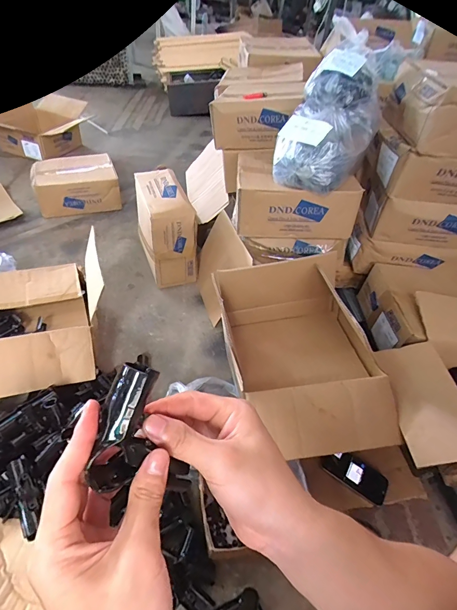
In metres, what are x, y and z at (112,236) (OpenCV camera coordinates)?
(-0.479, -0.284, 1.381)

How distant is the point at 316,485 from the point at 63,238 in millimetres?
1220

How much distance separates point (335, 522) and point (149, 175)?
1171 mm

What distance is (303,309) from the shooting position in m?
0.908

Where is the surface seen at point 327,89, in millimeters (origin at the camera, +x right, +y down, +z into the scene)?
(252, -548, 851)

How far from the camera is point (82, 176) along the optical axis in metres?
1.452

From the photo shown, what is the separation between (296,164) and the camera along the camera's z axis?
2.733 feet

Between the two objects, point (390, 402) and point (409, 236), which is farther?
point (409, 236)

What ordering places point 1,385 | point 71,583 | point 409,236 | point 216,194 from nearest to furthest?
point 71,583
point 1,385
point 409,236
point 216,194

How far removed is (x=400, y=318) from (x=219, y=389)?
48.8cm

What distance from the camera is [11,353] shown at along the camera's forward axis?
763 millimetres

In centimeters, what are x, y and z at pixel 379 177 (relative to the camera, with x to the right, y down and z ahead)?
(44.4, -37.5, 98.4)

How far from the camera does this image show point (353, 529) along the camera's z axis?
0.848 ft

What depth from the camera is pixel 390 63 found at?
1481mm

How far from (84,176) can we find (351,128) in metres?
1.125

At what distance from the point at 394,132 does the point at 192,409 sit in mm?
984

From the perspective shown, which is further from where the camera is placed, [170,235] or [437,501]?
[170,235]

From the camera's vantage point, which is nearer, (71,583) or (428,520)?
(71,583)

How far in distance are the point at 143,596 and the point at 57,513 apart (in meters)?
0.067

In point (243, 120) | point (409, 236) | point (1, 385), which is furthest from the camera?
point (243, 120)

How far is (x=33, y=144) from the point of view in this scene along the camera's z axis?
178.1cm

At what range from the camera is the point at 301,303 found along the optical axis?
0.905 meters

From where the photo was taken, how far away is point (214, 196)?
4.312ft
